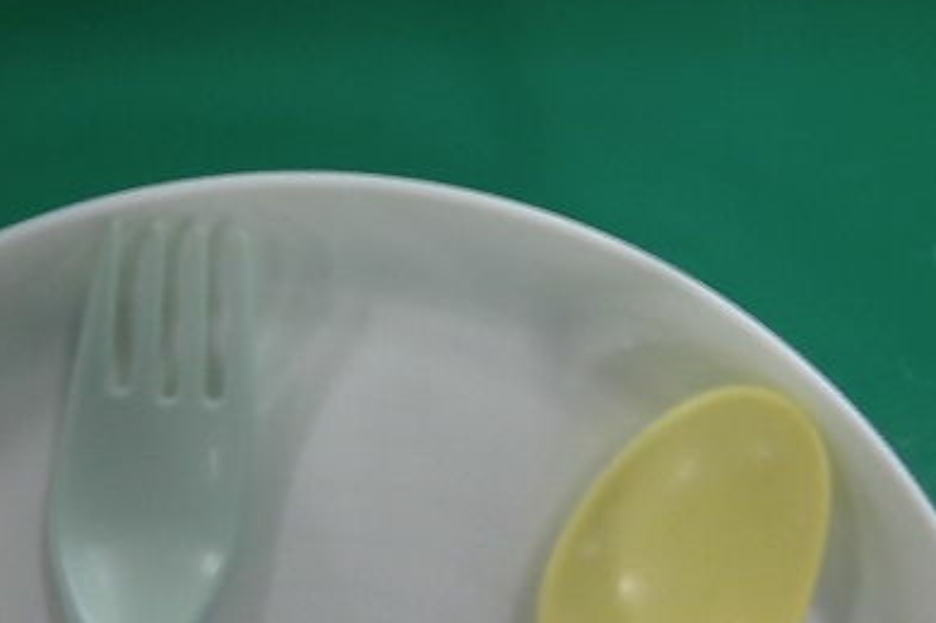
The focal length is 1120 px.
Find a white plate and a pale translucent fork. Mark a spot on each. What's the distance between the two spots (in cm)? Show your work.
White plate: pixel (463, 349), depth ≈ 15.3 cm
Pale translucent fork: pixel (152, 453), depth ≈ 14.9 cm
Offset in the image plane ≈ 4.3 cm
Depth offset = 15.3 − 14.9 = 0.4 cm
Total distance = √(offset in the image plane² + depth offset²) = √(4.3² + 0.4²) = 4.3 cm
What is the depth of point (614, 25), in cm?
15.8
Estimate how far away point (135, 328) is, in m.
0.147
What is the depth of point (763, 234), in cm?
16.0
